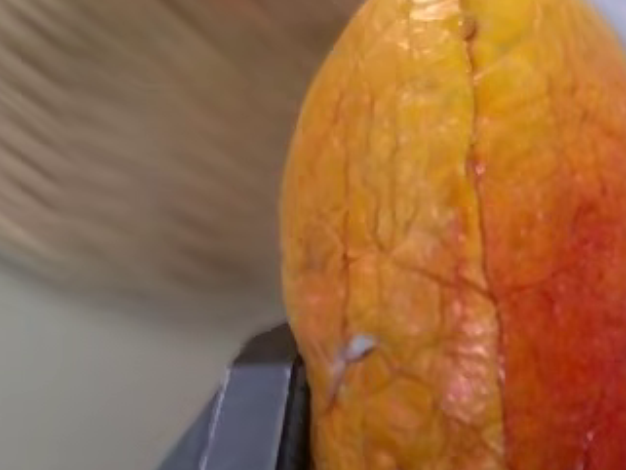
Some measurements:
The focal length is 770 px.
[INFO] camera depth of the surface at <541, 279>: 6.0 centimeters
[INFO] the surface at <547, 98> range from camera: 6.8 centimeters
[INFO] true distance the surface at <392, 371> to the surface at <607, 455>: 1.8 centimeters
[INFO] estimated depth of the surface at <607, 455>: 5.7 centimeters
[INFO] the surface at <625, 151> depth value: 6.9 centimeters
[INFO] Distance (the surface at <404, 219>, the surface at <541, 279>): 1.3 centimeters
